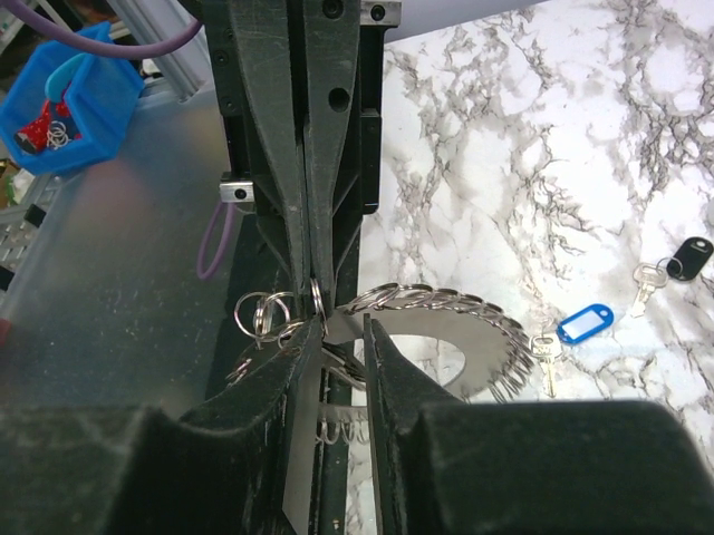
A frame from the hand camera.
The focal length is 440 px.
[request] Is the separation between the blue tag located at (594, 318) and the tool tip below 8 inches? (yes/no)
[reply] No
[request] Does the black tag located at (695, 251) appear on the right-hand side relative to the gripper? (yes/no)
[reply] Yes
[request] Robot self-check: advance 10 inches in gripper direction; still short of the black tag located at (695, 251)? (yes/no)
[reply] No
